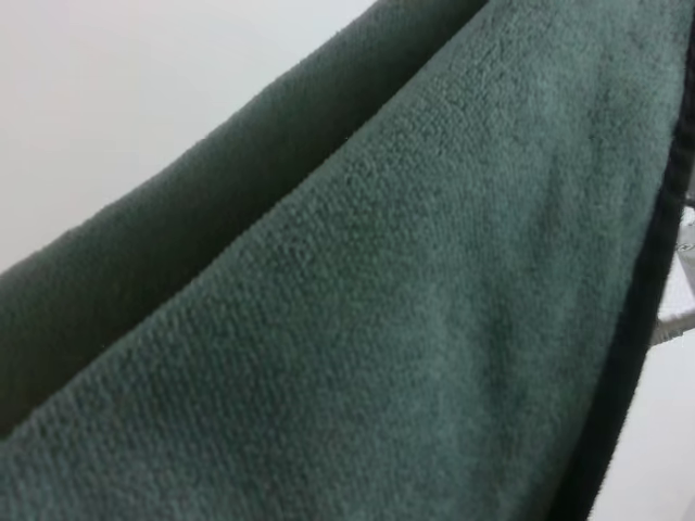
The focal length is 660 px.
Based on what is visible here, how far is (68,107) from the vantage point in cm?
38.8

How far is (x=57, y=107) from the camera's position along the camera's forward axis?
0.39 meters
